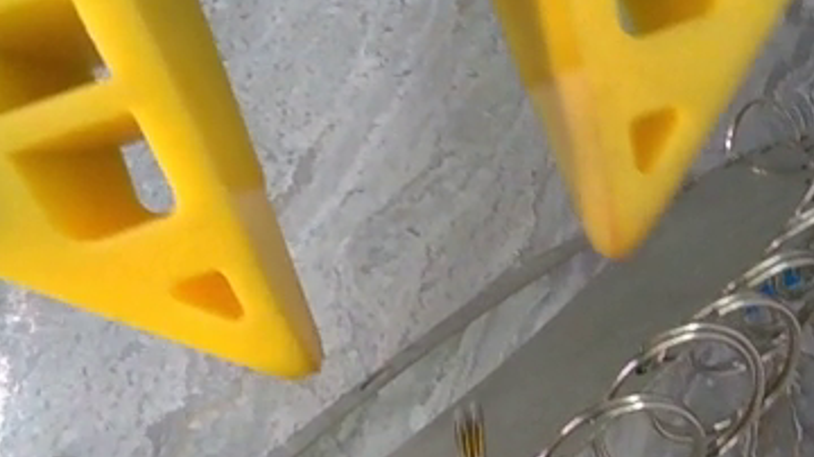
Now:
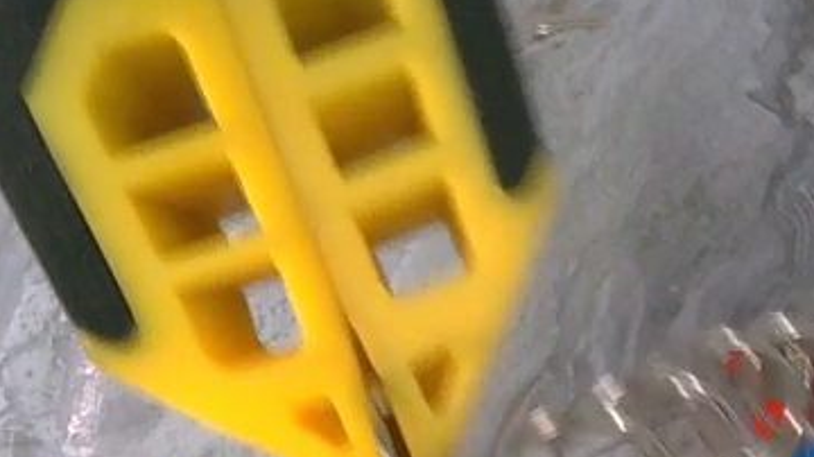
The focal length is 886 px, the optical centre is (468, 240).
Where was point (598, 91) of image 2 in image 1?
out of view
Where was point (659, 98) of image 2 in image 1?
out of view
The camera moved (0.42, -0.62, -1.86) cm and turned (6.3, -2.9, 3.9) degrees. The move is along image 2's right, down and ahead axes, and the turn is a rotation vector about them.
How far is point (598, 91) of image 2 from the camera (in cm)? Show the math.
In image 1: out of view, so can't triangulate
Depth: about 28.0 cm
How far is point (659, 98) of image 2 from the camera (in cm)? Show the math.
In image 1: out of view, so can't triangulate
Depth: about 28.0 cm
